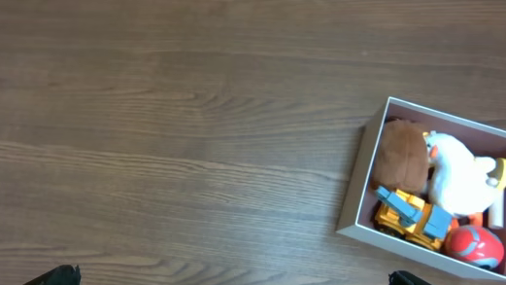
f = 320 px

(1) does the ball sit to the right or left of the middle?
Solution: right
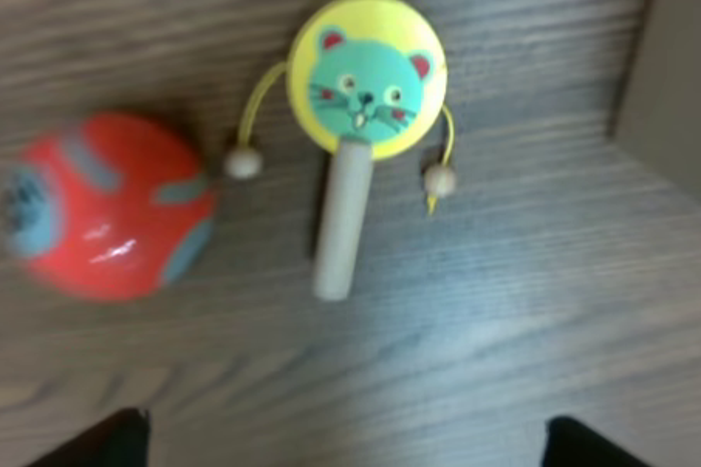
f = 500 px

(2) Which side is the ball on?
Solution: left
